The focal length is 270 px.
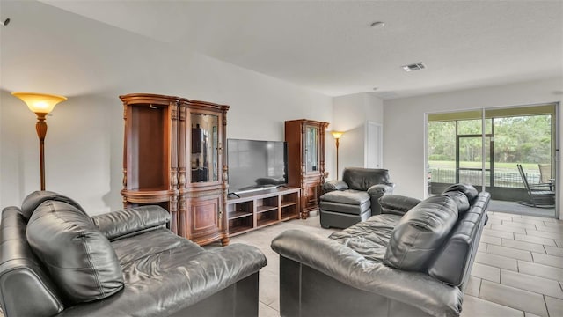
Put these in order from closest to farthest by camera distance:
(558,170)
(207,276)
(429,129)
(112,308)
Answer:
1. (112,308)
2. (207,276)
3. (558,170)
4. (429,129)

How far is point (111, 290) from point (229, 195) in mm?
2793

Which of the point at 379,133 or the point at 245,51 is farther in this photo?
the point at 379,133

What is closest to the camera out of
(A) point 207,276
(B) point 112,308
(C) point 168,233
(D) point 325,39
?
(B) point 112,308

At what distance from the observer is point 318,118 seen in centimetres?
611

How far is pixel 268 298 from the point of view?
2.24 m

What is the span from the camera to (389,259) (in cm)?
144

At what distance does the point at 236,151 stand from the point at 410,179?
14.8 feet

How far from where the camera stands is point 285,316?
1.79m

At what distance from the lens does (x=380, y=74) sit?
4656 mm

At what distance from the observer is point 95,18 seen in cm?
281

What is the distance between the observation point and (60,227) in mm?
1143

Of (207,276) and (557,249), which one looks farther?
(557,249)

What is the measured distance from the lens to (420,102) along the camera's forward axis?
6.37 meters

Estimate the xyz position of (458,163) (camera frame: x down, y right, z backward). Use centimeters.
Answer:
(11, 406, -620)

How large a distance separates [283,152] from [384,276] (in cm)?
365

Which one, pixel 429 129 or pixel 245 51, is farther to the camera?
pixel 429 129

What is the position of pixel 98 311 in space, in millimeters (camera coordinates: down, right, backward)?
(587, -703, -1042)

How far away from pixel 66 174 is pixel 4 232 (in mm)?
1609

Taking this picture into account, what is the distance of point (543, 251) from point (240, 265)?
12.8ft

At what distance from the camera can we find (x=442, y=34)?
310 centimetres

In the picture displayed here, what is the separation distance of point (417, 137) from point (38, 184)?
22.2 ft

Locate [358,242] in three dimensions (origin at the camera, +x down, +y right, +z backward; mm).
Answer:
(696, 638, -2242)
